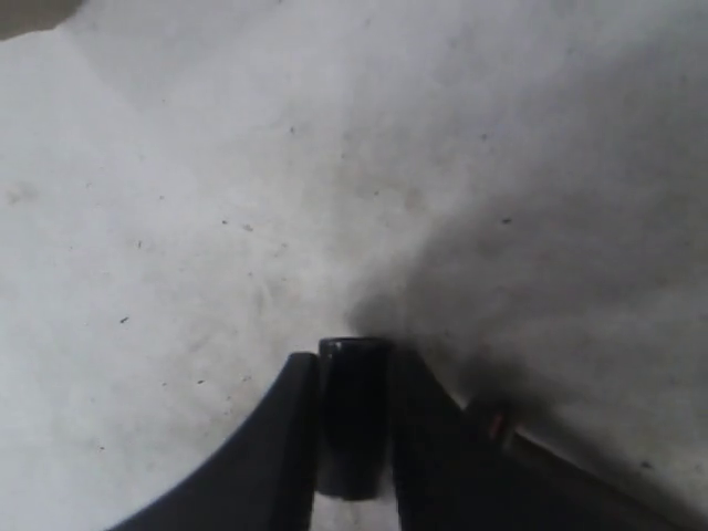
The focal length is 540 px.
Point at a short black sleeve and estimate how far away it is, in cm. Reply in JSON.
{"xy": [354, 425], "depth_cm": 11.1}
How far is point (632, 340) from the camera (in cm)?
10.2
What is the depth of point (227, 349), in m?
0.169
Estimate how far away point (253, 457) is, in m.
0.076
